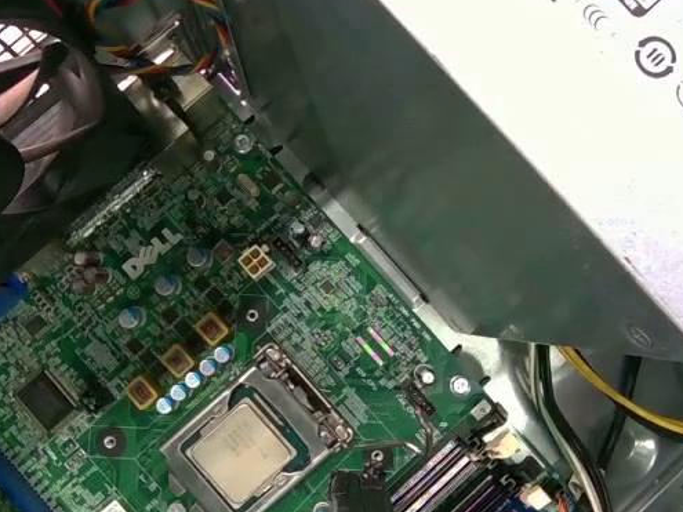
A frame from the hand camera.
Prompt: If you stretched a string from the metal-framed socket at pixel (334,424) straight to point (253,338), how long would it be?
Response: about 1.9 in

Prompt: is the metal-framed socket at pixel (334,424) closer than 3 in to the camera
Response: no

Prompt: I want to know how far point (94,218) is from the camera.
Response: about 8.7 in

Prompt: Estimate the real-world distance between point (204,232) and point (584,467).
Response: about 7.0 in

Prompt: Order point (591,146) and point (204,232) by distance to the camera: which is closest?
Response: point (591,146)

